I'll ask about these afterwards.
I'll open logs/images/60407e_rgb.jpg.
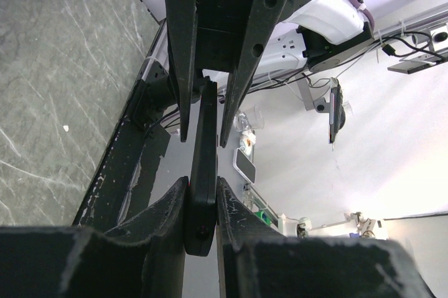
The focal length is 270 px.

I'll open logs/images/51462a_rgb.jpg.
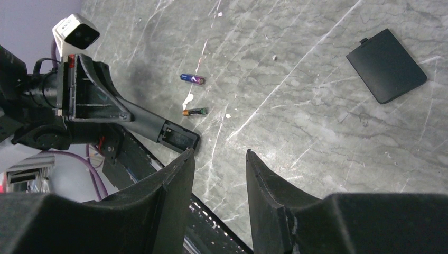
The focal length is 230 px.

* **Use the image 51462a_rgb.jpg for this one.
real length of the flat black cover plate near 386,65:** 5.8 centimeters
